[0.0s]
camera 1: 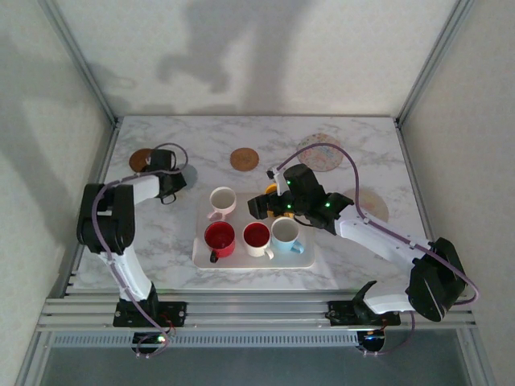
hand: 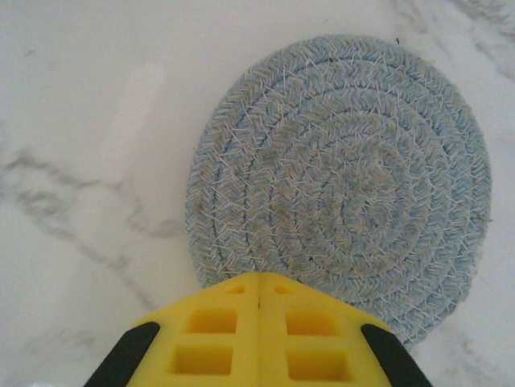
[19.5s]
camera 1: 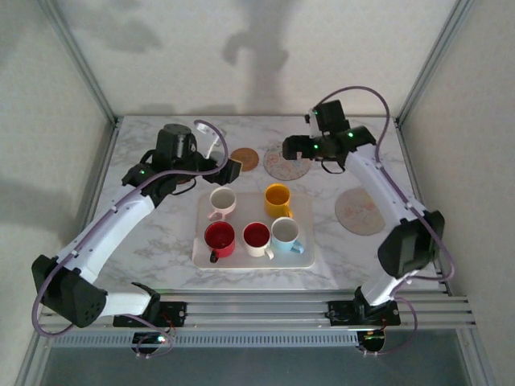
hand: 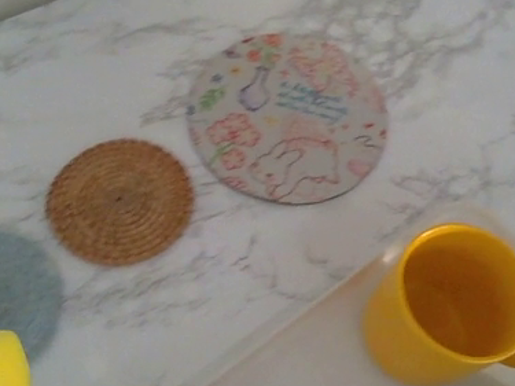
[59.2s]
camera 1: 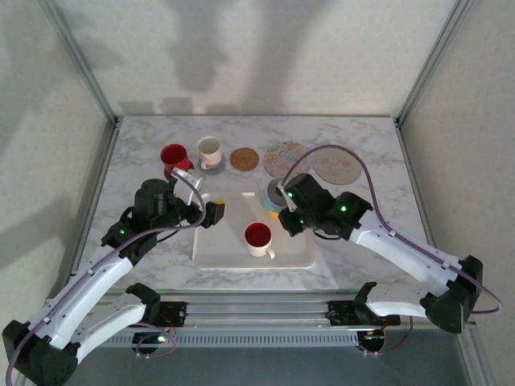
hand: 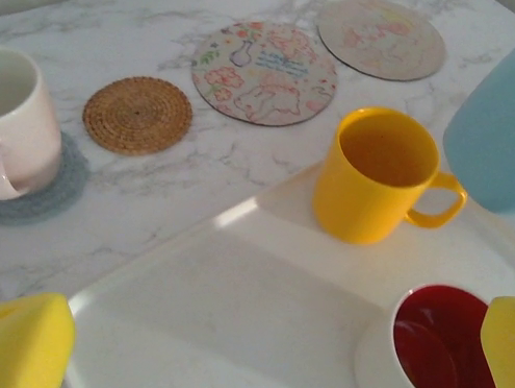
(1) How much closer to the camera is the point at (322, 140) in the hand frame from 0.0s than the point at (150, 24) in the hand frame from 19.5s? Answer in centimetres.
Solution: 41.5 centimeters
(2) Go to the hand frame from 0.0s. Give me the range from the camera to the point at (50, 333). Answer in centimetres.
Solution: approximately 8.6 centimeters
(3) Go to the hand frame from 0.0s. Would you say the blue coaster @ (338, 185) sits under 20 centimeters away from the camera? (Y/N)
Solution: Y
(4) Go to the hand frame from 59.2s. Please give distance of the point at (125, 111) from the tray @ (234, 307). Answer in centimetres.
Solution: approximately 23.1 centimeters
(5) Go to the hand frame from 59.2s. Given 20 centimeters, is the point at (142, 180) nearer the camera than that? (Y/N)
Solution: N
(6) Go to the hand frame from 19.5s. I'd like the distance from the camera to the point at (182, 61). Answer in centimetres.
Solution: approximately 49.2 centimeters
